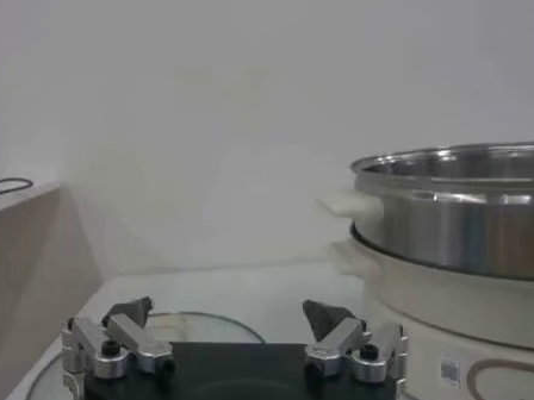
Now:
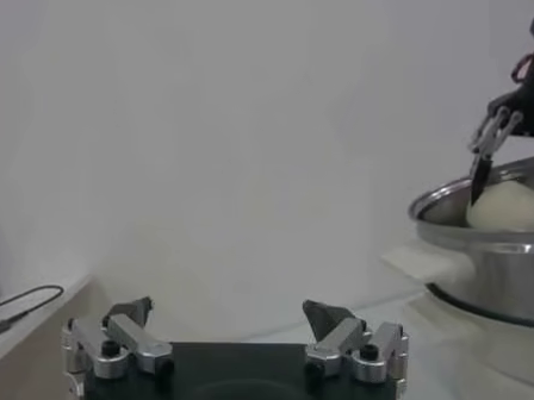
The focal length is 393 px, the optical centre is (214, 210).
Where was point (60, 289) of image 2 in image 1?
[29, 183]
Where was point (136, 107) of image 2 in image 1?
[134, 27]
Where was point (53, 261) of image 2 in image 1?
[28, 161]
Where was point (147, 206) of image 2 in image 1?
[127, 126]
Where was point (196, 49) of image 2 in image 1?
out of view
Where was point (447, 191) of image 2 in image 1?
[392, 159]
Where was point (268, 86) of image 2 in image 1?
[264, 34]
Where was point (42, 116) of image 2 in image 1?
[40, 16]
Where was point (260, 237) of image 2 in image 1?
[227, 177]
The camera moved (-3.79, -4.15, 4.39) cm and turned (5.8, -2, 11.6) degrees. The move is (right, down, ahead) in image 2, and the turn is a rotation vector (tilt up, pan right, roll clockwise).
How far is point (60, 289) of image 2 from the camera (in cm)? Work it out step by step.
In image 1: (29, 183)
Lens distortion: small
Corrected for the turn = (29, 183) rotated by (-5.8, 2, -11.6) degrees = (47, 259)
Shift in y = 259 - 289 = -30 px
Pixels from centre = 259 - 210 = 49 px
Depth = (focal length × move down - pixels from centre × move ahead) / shift = (393 × (-4.15) - 49 × 4.39) / (-30) = (-1630.95 - 215.11) / (-30) = -1846.06 / (-30) = 61.5 cm
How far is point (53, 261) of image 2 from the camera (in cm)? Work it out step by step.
In image 1: (28, 161)
Lens distortion: small
Corrected for the turn = (28, 161) rotated by (-5.8, 2, -11.6) degrees = (43, 237)
Shift in y = 237 - 261 = -24 px
Pixels from centre = 237 - 210 = 27 px
Depth = (focal length × move down - pixels from centre × move ahead) / shift = (393 × (-4.15) - 27 × 4.39) / (-24) = (-1630.95 - 118.53) / (-24) = -1749.48 / (-24) = 72.9 cm
